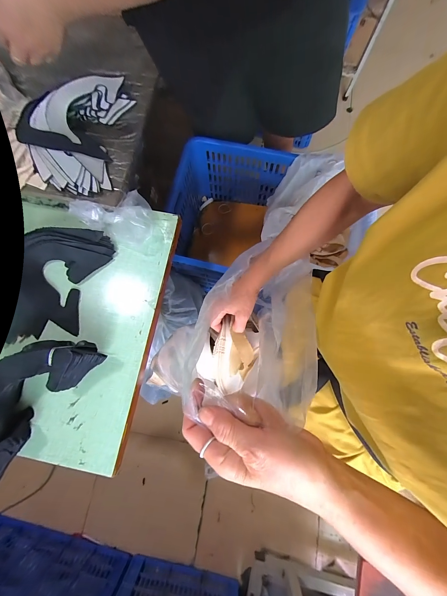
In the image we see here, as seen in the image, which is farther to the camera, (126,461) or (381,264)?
(126,461)

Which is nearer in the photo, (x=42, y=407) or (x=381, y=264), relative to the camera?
(x=381, y=264)

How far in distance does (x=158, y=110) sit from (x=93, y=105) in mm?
632

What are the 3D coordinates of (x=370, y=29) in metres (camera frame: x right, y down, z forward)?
(0.715, -1.307, 1.170)

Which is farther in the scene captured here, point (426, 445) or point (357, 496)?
point (357, 496)

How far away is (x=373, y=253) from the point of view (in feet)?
0.69

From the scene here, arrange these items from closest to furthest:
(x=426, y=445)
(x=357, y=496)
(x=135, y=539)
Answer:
(x=426, y=445), (x=357, y=496), (x=135, y=539)

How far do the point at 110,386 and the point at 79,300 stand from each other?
0.19m

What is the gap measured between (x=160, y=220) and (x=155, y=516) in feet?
4.06

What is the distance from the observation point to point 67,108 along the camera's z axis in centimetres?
50.3

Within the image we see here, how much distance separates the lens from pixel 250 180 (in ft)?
2.85

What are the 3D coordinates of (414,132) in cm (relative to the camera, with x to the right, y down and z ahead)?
(15.1, -13.1, 18.9)

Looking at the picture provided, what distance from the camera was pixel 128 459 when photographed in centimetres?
107.3

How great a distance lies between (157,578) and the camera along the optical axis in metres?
0.94

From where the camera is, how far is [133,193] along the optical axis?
0.51 meters

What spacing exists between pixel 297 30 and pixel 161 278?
2.411 feet

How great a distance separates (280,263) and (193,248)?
651 millimetres

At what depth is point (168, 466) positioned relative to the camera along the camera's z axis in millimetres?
1085

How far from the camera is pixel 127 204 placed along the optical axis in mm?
510

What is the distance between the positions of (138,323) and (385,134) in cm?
46.0

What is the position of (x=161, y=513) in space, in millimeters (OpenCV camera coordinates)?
(-271, 938, 1045)

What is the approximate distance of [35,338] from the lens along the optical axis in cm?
47.6

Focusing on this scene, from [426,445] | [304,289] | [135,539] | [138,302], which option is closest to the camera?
[426,445]
